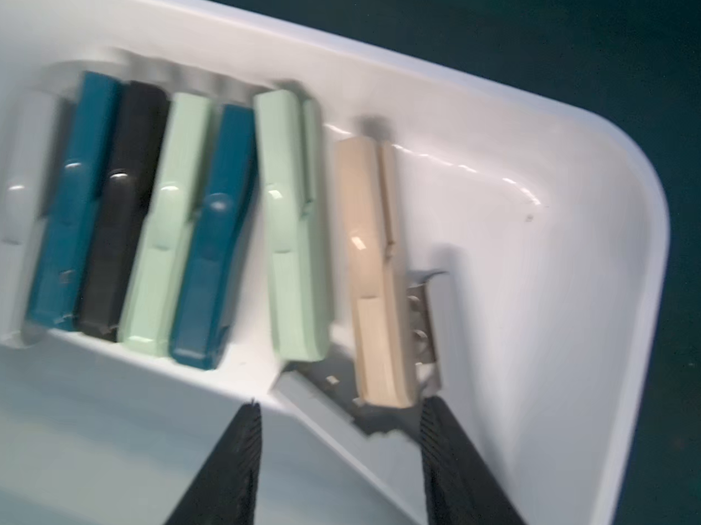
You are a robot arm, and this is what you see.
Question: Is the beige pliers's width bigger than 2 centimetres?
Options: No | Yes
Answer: Yes

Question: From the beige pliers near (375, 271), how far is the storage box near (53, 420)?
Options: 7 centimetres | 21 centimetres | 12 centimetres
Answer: 21 centimetres

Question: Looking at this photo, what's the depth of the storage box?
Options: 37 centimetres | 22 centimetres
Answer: 22 centimetres

